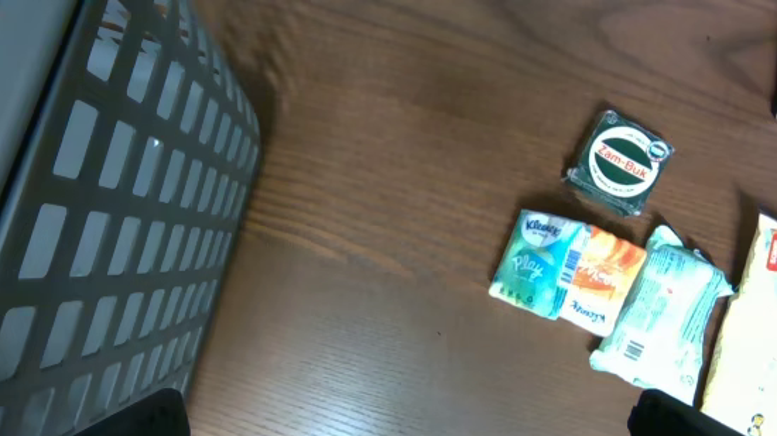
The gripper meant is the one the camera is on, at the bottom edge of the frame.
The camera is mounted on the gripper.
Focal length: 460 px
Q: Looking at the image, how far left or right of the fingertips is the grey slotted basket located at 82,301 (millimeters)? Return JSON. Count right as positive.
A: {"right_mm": -132}
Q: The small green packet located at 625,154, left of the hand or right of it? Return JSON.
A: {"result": "right"}
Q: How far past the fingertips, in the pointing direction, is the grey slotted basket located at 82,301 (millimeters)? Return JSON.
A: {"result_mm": 89}
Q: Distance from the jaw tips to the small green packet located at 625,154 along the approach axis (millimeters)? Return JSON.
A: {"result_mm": 286}
